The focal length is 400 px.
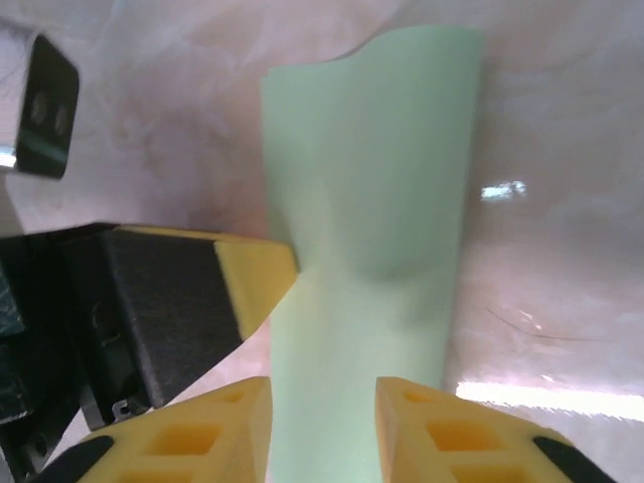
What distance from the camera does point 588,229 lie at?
11.1 cm

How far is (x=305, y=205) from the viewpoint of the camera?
156mm

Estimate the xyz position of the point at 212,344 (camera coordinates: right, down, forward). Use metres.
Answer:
(-0.033, 0.029, 0.117)

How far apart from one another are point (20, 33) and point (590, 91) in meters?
0.147

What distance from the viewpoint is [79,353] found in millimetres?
113

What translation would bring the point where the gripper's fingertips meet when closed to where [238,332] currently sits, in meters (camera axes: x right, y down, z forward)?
(-0.026, -0.009, 0.026)

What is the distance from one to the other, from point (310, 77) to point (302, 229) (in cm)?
5.7

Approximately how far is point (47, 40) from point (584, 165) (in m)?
0.146

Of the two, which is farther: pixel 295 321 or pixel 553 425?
pixel 295 321

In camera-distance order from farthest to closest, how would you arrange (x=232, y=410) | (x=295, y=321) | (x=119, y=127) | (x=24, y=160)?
(x=119, y=127)
(x=295, y=321)
(x=24, y=160)
(x=232, y=410)

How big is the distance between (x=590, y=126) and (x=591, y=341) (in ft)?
0.203

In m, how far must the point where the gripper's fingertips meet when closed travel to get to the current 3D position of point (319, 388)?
0.082

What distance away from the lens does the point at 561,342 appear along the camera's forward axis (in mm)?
120

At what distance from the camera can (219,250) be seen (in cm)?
11.9

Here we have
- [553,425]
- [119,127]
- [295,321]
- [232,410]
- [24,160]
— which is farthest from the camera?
[119,127]

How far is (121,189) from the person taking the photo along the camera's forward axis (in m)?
0.211

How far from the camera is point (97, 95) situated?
0.205 metres

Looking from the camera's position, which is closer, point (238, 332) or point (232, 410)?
point (232, 410)

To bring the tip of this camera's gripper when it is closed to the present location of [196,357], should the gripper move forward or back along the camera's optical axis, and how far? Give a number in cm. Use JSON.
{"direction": "forward", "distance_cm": 2.2}

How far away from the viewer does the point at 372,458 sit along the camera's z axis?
16.4 cm

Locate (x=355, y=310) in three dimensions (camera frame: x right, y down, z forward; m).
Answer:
(0.013, 0.025, 0.153)

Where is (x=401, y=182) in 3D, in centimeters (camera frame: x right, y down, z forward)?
(2.7, -2.1, 13.3)

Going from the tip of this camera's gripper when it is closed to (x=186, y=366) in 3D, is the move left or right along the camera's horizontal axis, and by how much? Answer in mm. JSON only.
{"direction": "left", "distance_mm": 40}

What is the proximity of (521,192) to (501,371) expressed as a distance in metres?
0.059

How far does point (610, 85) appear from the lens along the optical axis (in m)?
0.102

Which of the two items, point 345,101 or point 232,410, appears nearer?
point 232,410

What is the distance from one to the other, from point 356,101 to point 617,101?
0.244 ft
